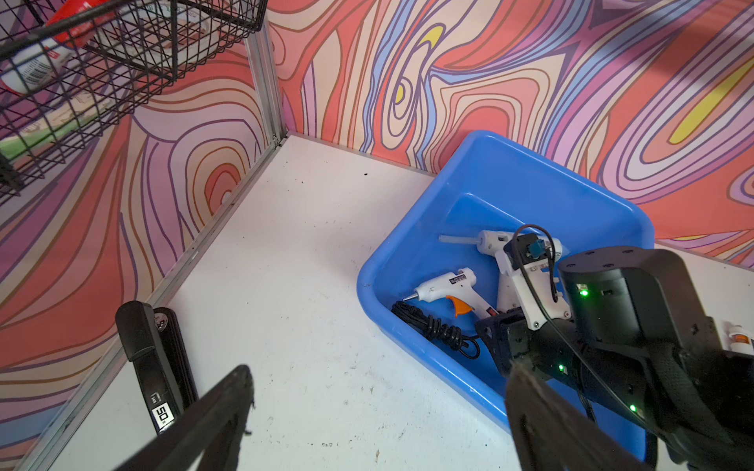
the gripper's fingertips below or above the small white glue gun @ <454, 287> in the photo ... below
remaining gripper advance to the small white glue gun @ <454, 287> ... 26.3 centimetres
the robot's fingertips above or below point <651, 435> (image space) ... above
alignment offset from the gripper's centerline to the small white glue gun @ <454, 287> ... 11.6 centimetres to the right, 16.7 centimetres down
